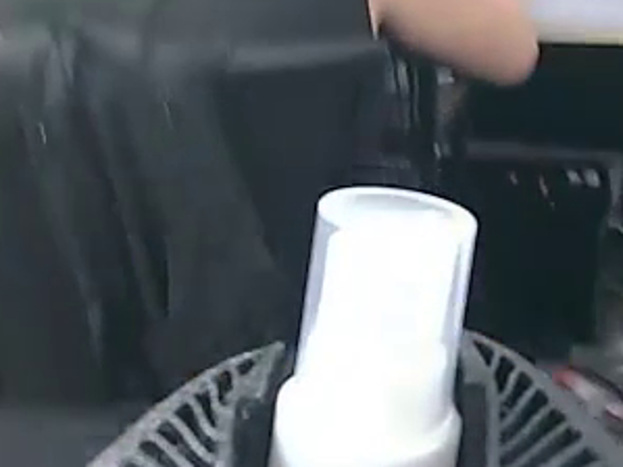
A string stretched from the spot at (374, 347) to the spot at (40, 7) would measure 72.4 cm.
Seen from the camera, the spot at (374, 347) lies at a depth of 11.9 cm.
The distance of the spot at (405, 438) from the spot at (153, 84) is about 62.2 cm.
